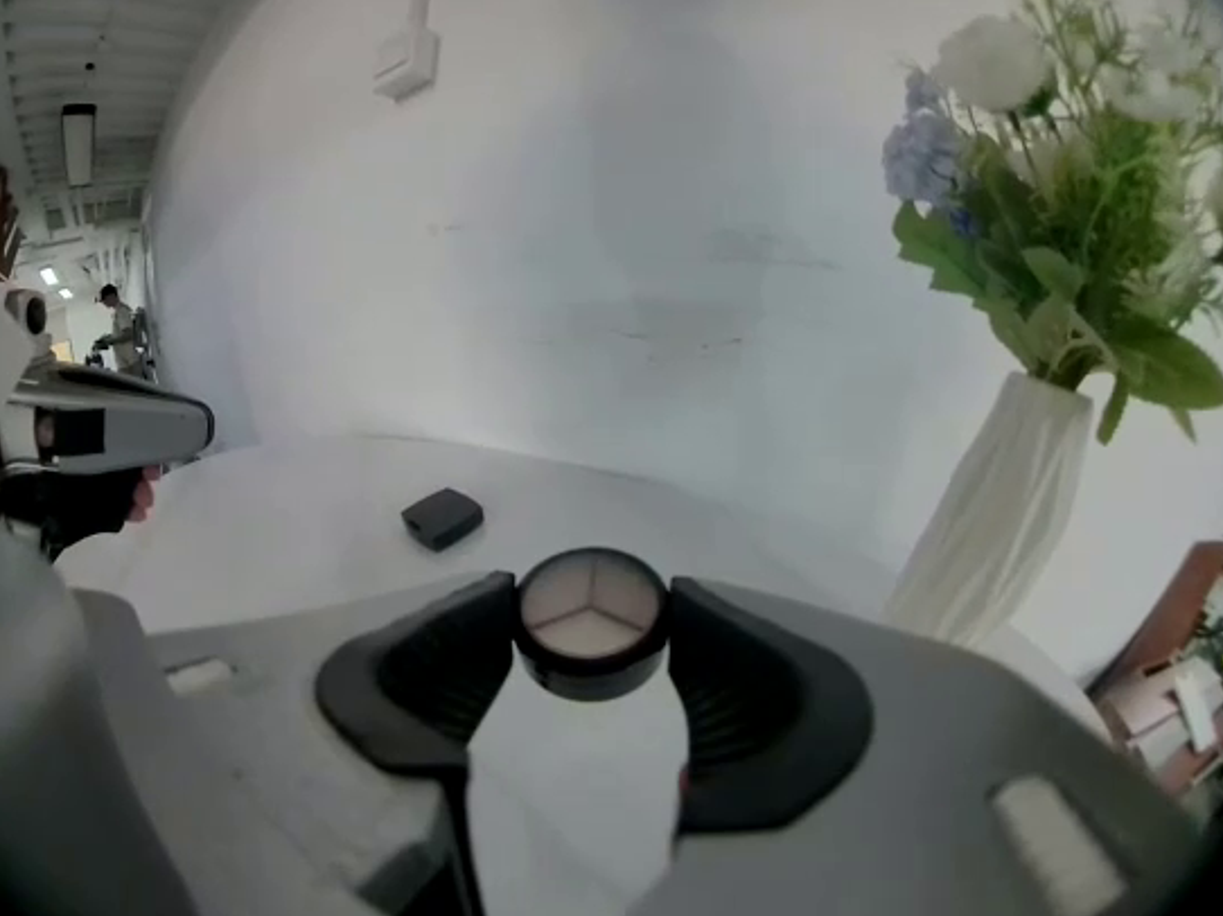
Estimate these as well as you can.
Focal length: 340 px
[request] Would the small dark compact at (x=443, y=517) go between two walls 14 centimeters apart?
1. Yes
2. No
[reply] 1
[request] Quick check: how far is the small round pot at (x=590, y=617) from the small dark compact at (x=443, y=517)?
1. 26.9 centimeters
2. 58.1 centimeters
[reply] 1
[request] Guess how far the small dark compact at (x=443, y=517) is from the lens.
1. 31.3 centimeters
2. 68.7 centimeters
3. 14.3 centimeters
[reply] 1
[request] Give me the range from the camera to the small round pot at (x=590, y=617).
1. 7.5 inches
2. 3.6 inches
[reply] 2
